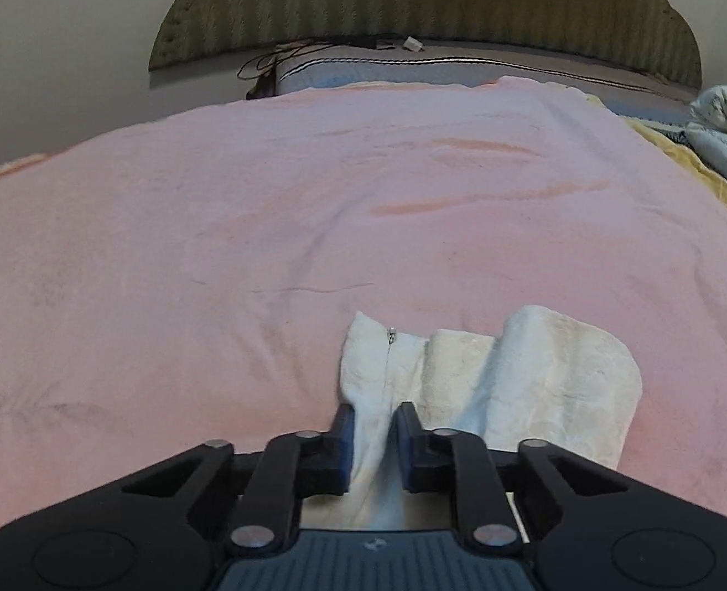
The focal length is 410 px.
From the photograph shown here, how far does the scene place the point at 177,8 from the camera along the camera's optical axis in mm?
839

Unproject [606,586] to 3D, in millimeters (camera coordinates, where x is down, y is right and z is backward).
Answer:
(39, 33, -38)

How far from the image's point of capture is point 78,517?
51 mm

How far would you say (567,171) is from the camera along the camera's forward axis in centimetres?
32.4

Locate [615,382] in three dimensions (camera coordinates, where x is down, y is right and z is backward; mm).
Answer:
(30, 91, -125)

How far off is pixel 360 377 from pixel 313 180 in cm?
18.3

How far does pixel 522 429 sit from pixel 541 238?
0.159m

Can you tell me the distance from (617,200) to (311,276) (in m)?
0.267

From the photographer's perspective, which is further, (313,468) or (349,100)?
(349,100)

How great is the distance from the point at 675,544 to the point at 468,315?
0.493ft

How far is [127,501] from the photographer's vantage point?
0.058 metres

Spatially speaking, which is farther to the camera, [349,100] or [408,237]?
[349,100]

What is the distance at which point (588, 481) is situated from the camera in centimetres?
6.8

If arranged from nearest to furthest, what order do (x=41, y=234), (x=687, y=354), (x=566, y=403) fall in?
(x=566, y=403) → (x=687, y=354) → (x=41, y=234)

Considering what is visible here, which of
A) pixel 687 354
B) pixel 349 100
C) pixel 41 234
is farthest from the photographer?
pixel 349 100

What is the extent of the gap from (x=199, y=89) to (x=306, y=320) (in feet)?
3.860

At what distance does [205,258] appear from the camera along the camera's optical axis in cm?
21.6

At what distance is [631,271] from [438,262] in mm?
131

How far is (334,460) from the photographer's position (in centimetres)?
9.3

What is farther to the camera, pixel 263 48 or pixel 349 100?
pixel 263 48

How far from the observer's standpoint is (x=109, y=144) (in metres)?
0.347

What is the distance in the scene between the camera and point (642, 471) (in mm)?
125

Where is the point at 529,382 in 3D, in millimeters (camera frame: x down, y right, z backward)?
(28, 55, -127)
